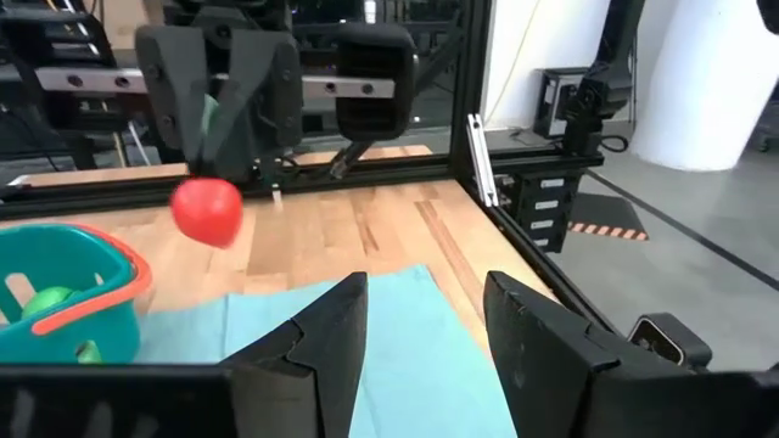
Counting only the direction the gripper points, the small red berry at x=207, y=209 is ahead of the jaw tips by four centimetres.
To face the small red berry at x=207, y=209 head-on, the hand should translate eight centimetres to the left and one centimetre up.
